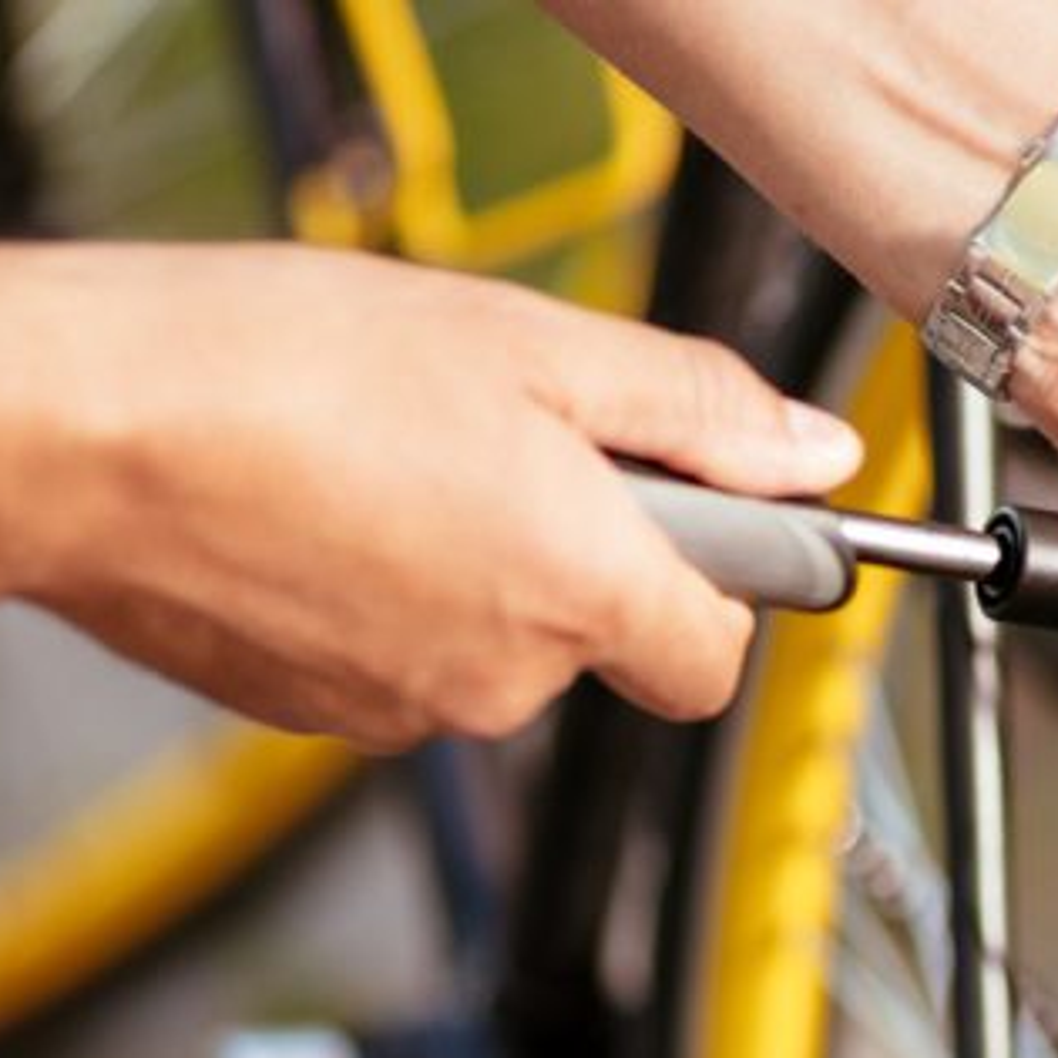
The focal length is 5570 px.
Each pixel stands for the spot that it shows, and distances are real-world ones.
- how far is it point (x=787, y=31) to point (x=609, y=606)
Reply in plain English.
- Around 0.16 meters.
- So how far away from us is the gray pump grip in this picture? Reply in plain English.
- About 0.87 meters.
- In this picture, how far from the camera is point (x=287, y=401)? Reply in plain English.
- The camera is 0.84 meters from point (x=287, y=401).
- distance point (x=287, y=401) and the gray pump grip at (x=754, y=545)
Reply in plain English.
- Looks like 0.08 meters.
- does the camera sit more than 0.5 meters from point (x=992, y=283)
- Yes.
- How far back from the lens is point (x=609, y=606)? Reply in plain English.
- Depth: 0.86 meters.
